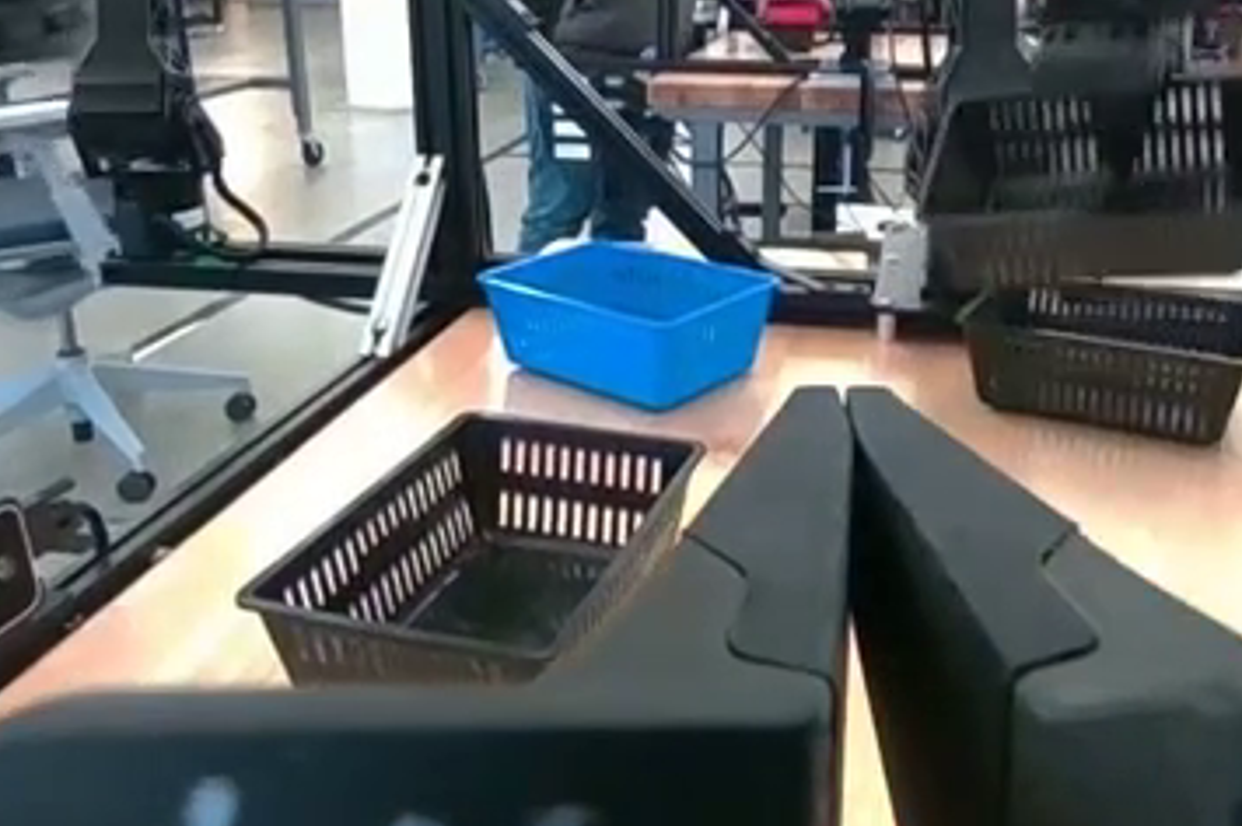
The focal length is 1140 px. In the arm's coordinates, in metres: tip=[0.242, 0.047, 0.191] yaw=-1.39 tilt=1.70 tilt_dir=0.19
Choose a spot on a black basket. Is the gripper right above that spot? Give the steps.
Black basket: at (477, 565)
Where the gripper would land: below the image
Error right in the image ≈ -0.130 m
Error up in the image ≈ 0.343 m
Image right, in the arm's axes = (cos(yaw), sin(yaw)) = (cos(-1.39), sin(-1.39)) = (0.180, -0.984)
Image up, in the arm's axes = (-sin(yaw), cos(yaw)) = (0.984, 0.180)
Move = error right × image right + error up × image up = -0.130 × (0.180, -0.984) + 0.343 × (0.984, 0.180) = (0.314, 0.190) m
New position = tip + move = (0.242, 0.047) + (0.314, 0.190) = (0.556, 0.237) m
Distance to move = √(0.314² + 0.190²) = 0.367 m
Lined up (within 0.02 m)? 0.367 ≥ 0.02, so no
